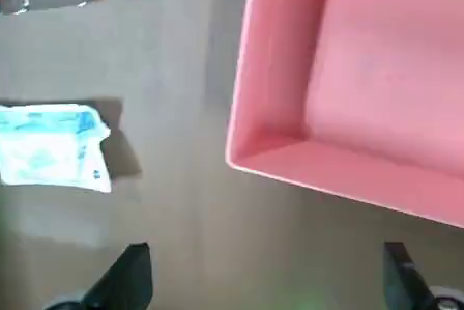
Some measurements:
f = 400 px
<question>How much more forward travel do the fingers need to be level with the pink box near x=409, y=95?</question>
<answer>Around 34.9 cm.</answer>
<question>Which way must you shift to be aligned with the pink box: left or right?</question>
<answer>Right.</answer>
<question>Per the end effector's camera, does it need to go up or down to point at the pink box?</question>
<answer>Up.</answer>
